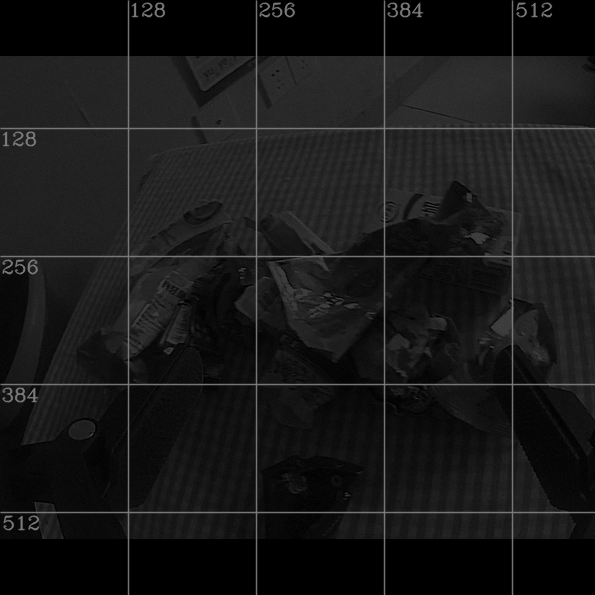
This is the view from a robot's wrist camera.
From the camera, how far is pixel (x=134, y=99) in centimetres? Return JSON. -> {"value_cm": 57.4}
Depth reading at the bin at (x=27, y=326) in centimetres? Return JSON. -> {"value_cm": 35.5}
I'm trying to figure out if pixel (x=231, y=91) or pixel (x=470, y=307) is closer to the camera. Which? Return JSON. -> {"value": "pixel (x=470, y=307)"}
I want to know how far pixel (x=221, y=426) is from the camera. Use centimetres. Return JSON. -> {"value_cm": 27.4}
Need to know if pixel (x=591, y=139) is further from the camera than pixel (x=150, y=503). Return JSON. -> {"value": true}
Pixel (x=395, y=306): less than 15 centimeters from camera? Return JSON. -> {"value": false}
